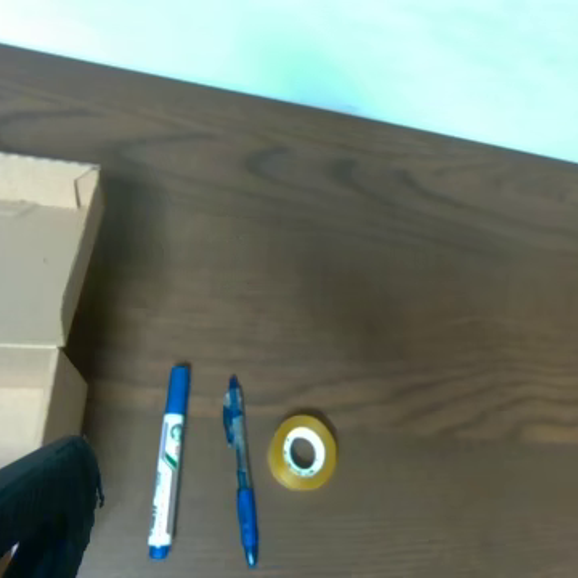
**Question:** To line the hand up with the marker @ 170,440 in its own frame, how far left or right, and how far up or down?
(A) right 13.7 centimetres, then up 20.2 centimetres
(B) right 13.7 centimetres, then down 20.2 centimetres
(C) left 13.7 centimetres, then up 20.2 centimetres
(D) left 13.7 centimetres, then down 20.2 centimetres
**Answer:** D

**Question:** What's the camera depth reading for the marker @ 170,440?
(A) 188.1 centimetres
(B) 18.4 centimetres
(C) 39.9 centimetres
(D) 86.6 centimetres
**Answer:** C

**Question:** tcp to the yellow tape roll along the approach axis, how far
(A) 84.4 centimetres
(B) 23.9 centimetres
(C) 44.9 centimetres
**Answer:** B

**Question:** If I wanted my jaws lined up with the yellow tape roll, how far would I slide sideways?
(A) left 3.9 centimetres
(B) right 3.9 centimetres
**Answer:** A

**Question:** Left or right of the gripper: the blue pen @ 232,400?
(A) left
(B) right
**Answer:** A

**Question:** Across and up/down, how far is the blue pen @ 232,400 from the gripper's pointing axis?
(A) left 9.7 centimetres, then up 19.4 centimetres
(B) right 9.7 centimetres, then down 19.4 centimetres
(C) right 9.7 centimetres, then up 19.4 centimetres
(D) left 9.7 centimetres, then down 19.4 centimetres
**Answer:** D

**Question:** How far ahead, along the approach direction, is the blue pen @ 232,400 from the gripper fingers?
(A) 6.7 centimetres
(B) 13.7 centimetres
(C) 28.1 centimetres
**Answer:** C

